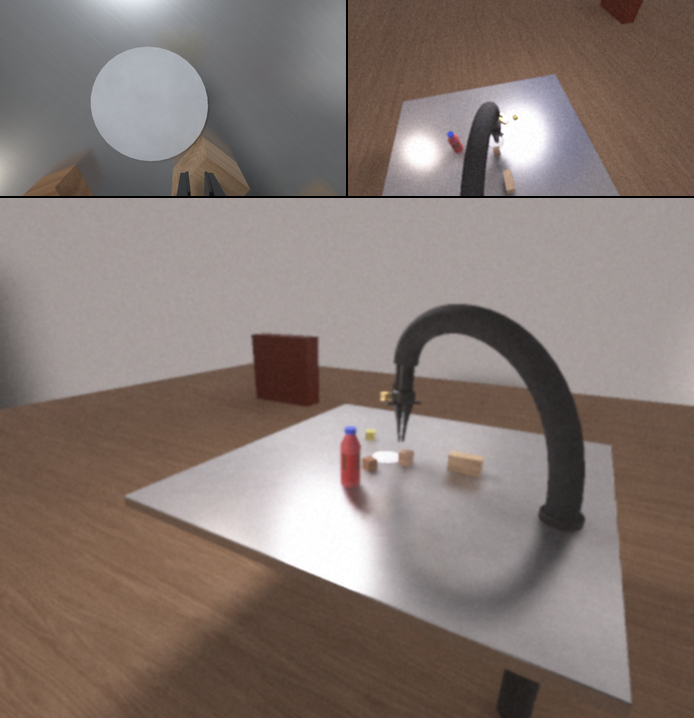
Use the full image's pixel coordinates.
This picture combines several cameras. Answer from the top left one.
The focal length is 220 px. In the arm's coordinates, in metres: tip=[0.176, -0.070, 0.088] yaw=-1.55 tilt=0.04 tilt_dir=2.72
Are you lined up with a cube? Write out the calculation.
Cube: at (210, 162)
Where the gripper would land: (190, 140)
Error right in the picture: about 0.010 m
Error up in the picture: about -0.001 m
Picture right, in the arm's axes = (cos(yaw), sin(yaw)) = (cos(-1.55), sin(-1.55)) = (0.021, -1.000)
Picture up, in the arm's axes = (-sin(yaw), cos(yaw)) = (1.000, 0.021)
Move = error right * picture right + error up * picture up = 0.010 * (0.021, -1.000) + (-0.001) * (1.000, 0.021) = (-0.001, -0.010) m
Goal = tip + move = (0.176, -0.070) + (-0.001, -0.010) = (0.175, -0.080) m
Distance to move = sqrt((-0.001)^2 + (-0.010)^2) = 0.010 m
Lined up (within 0.02 m)? 0.010 < 0.02, so yes
